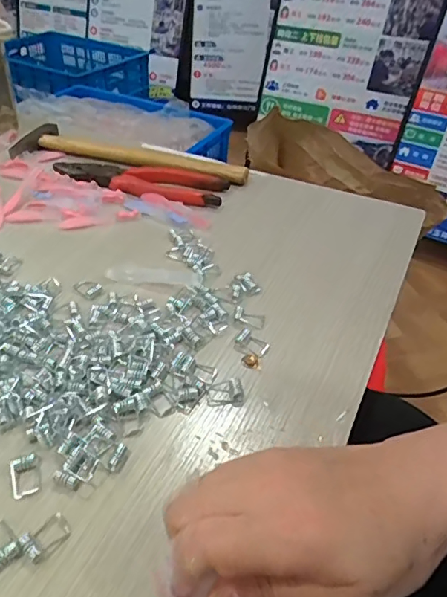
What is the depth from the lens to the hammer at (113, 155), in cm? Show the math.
Opposite edges: (16, 142), (248, 171)
Actual span across the view ≈ 27.1 cm
Span in the image = √((248 - 16)² + (171 - 142)²) = 234 px
Focal length ≈ 490 px
Distance = focal length · actual span / span in the image = 490 · 27.1 / 234 = 56.7 cm
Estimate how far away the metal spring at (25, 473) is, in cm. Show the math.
Opposite edges: (24, 455), (26, 498)
Actual span across the view ≈ 2.4 cm
Span in the image = √((26 - 24)² + (498 - 455)²) = 43 px
Distance = focal length · actual span / span in the image = 490 · 2.4 / 43 = 27.3 cm
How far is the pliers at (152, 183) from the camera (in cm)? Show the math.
Opposite edges: (54, 163), (221, 192)
Actual span across the view ≈ 18.1 cm
Span in the image = √((221 - 54)² + (192 - 163)²) = 169 px
Distance = focal length · actual span / span in the image = 490 · 18.1 / 169 = 52.5 cm
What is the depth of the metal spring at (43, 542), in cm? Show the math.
Opposite edges: (22, 556), (68, 523)
Actual span across the view ≈ 2.8 cm
Span in the image = √((68 - 22)² + (556 - 523)²) = 57 px
Distance = focal length · actual span / span in the image = 490 · 2.8 / 57 = 24.1 cm
